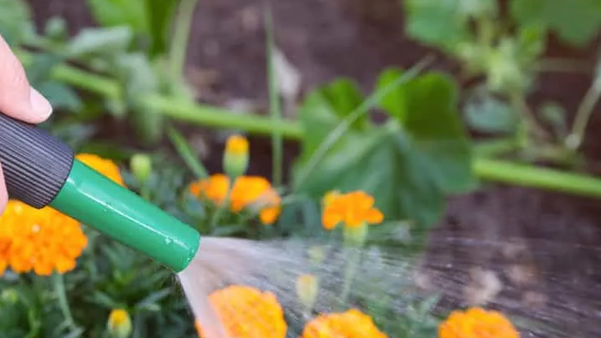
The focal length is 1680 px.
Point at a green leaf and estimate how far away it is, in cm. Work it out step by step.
Pixel: (389, 148)
Opposite edges: (305, 138), (469, 154)
Span in the image = sqrt((469 - 305)**2 + (154 - 138)**2) = 165 px
Actual span ~ 11.9 cm
Depth = focal length * actual span / span in the image = 1680 * 11.9 / 165 = 121.2 cm
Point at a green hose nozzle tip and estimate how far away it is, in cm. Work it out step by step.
Pixel: (126, 217)
Opposite edges: (64, 184), (194, 255)
Span in the image = sqrt((194 - 64)**2 + (255 - 184)**2) = 148 px
Actual span ~ 7.0 cm
Depth = focal length * actual span / span in the image = 1680 * 7.0 / 148 = 79.5 cm
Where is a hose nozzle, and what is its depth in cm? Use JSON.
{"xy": [86, 194], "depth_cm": 77.4}
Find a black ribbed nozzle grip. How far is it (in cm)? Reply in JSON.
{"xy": [29, 159], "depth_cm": 74.9}
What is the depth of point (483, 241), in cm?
130.8
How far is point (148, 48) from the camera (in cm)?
137.5
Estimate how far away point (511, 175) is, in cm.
131.1
